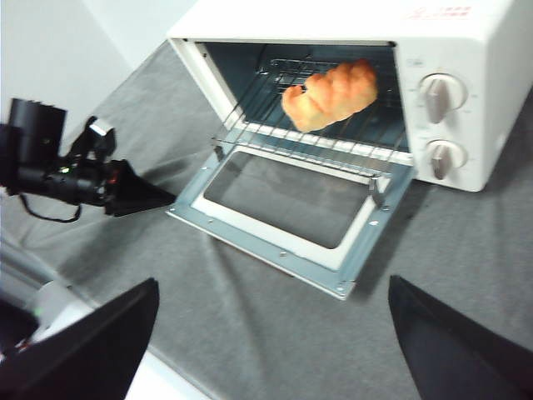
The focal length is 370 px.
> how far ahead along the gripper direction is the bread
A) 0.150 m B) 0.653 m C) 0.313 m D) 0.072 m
C
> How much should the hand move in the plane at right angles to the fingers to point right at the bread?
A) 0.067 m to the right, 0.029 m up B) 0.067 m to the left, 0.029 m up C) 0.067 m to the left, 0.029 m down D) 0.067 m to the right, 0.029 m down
A
